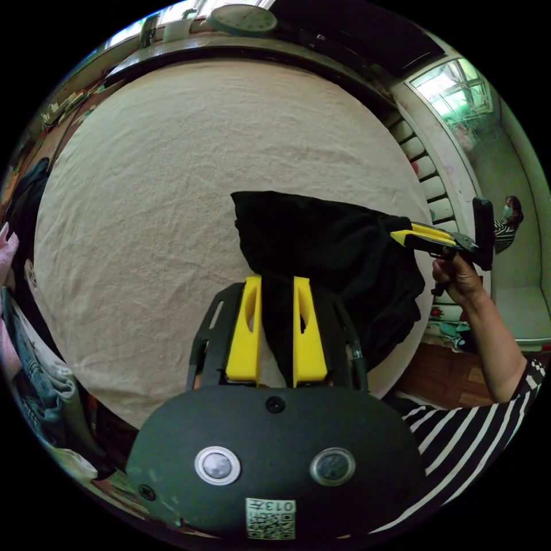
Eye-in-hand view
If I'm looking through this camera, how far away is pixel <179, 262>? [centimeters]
It's 17.8 cm away.

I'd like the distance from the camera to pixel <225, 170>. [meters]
It's 0.199 m away.

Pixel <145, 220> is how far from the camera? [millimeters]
Somewhere near 160 mm.

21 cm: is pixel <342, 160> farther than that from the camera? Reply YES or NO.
YES.

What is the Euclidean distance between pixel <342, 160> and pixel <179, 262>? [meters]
The distance is about 0.379 m.

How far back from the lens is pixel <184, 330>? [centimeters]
About 17.7 cm from the camera.

